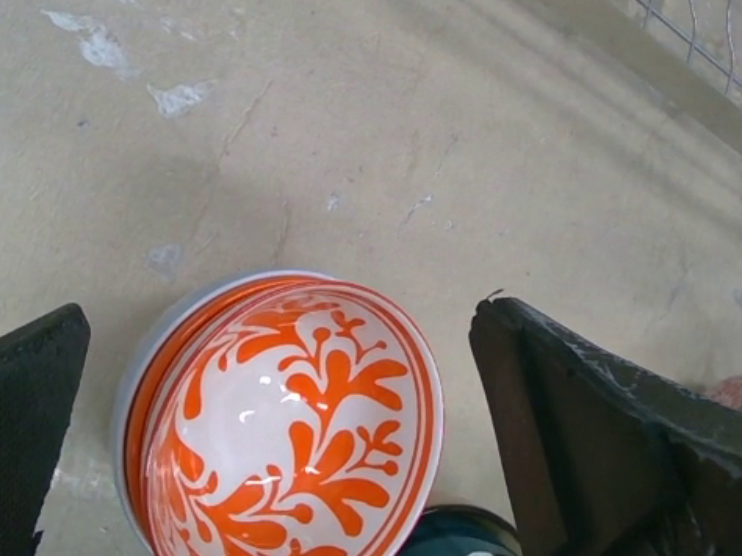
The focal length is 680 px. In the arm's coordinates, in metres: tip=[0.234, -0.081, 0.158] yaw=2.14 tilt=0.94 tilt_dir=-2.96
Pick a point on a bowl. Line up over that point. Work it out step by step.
Bowl: at (296, 423)
Where the gripper would land: (143, 263)
Offset right in the image ≈ 0.052 m
Offset up in the image ≈ -0.063 m
Image right, in the arm's axes = (cos(yaw), sin(yaw)) = (cos(2.14), sin(2.14)) = (-0.539, 0.842)
Image up, in the arm's axes = (-sin(yaw), cos(yaw)) = (-0.842, -0.539)
Move = offset right × image right + offset up × image up = 0.052 × (-0.539, 0.842) + (-0.063) × (-0.842, -0.539) = (0.025, 0.078) m
Goal = tip + move = (0.234, -0.081) + (0.025, 0.078) = (0.259, -0.003) m
Length of the move = √(0.025² + 0.078²) = 0.082 m
Lined up before the move (within 0.02 m)? 0.082 ≥ 0.02, so no
